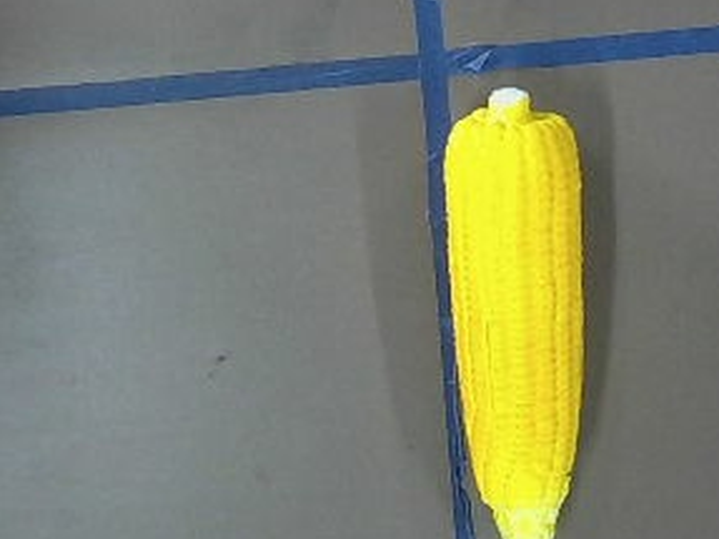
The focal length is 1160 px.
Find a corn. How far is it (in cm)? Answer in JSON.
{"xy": [512, 166], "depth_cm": 40.2}
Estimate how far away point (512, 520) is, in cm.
44.3
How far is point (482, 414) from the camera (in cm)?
43.3
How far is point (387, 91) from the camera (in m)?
0.444
